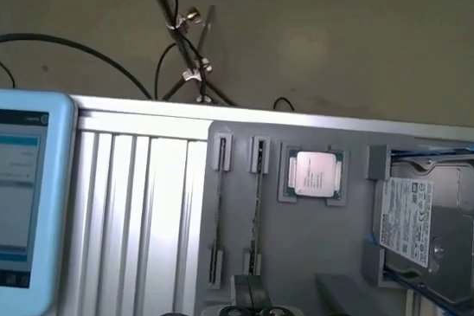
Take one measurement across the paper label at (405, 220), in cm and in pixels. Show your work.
Real span ≈ 6.0 cm
Edges: (403, 255), (409, 179)
Span in pixels = √((409 − 403)² + (255 − 179)²) = 76 px
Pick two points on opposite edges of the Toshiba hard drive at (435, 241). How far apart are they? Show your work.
Real span ≈ 10.0 cm
Edges: (435, 157), (435, 302)
Span in pixels = 302 − 157 = 145 px
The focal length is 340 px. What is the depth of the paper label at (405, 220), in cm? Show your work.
Distance = focal length × real span / span in pixels = 340 × 6.0 / 76 = 26.8 cm
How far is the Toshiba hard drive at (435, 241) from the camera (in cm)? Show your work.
Distance = focal length × real span / span in pixels = 340 × 10.0 / 145 = 23.4 cm
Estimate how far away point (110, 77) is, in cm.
119.0
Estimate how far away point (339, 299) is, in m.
0.266
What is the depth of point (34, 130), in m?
0.319
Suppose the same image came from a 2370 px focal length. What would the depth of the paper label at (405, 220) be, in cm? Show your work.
Distance = focal length × real span / span in pixels = 2370 × 6.0 / 76 = 187.1 cm
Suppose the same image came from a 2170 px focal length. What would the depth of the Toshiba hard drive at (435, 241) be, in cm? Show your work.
Distance = focal length × real span / span in pixels = 2170 × 10.0 / 145 = 149.7 cm
